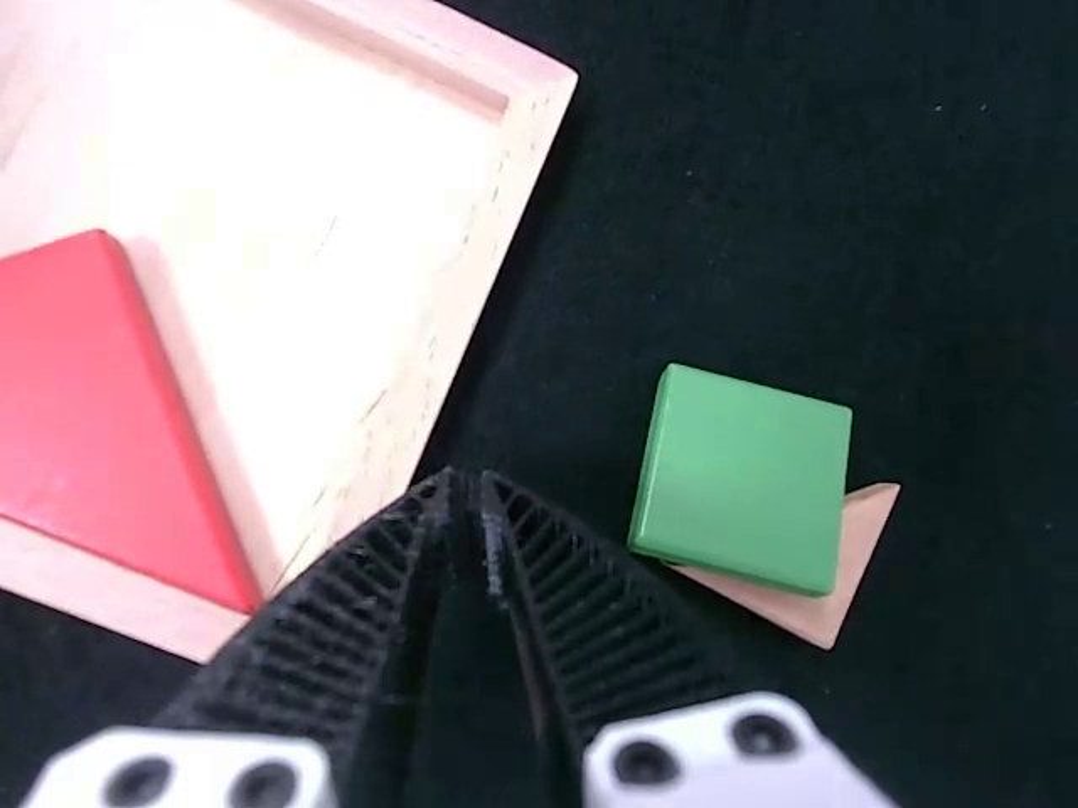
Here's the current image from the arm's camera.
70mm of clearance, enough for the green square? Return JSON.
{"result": true}
